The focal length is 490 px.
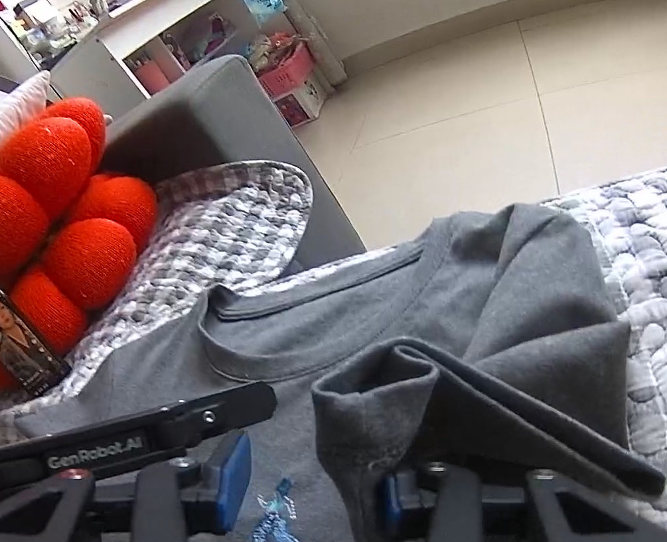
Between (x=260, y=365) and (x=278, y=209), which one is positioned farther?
(x=278, y=209)

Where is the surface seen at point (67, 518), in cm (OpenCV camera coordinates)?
(-4.5, 4.1, 6.6)

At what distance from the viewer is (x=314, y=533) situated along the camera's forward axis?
0.654ft

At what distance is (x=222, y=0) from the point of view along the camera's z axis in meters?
1.674

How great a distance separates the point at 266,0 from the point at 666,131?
4.275ft

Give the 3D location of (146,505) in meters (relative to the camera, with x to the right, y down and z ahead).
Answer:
(-0.033, 0.040, 0.075)

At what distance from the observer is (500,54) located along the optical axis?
1.490 metres

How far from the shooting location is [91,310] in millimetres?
537

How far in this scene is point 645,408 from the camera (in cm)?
16.6

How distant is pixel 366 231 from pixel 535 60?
825mm

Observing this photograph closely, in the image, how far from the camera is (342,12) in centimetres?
184.0

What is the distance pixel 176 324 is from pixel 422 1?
182.0cm

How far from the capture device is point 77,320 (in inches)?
20.45

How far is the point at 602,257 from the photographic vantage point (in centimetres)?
23.2

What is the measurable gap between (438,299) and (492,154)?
0.940m

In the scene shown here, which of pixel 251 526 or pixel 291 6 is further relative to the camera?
pixel 291 6

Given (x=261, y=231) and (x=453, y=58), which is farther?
(x=453, y=58)

